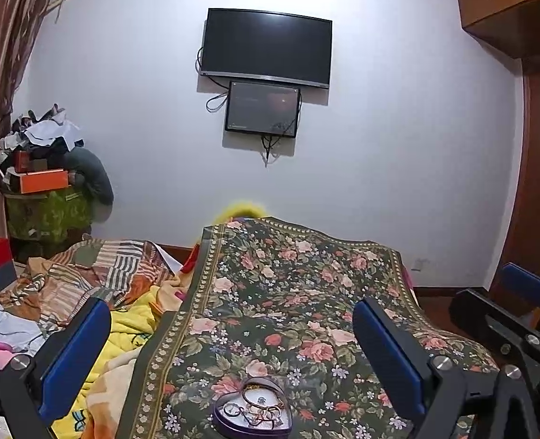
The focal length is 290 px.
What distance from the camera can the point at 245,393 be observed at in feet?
1.12

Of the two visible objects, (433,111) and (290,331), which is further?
(433,111)

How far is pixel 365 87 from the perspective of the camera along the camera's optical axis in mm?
1568

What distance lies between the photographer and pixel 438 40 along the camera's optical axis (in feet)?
4.91

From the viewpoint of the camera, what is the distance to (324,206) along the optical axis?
5.729 feet

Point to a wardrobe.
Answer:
[538,150]

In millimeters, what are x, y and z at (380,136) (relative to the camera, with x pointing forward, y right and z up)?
(1649, 687, 500)

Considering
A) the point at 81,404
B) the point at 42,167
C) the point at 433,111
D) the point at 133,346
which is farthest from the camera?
the point at 433,111

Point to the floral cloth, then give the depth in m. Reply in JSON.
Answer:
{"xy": [278, 292], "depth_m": 0.786}

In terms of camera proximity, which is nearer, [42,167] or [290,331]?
[290,331]

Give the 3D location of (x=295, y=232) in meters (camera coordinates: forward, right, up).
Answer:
(1.066, 0.092, -0.046)

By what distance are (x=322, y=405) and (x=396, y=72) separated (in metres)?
1.84

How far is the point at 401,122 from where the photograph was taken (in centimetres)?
163.1

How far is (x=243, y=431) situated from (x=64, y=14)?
2421mm

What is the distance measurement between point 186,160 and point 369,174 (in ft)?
3.62

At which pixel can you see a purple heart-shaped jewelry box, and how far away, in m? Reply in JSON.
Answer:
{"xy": [252, 415], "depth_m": 0.302}

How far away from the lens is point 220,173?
1.66m

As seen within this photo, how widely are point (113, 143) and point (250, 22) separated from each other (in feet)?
3.61

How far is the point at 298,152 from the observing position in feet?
5.41

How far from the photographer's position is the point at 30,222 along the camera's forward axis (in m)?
1.19
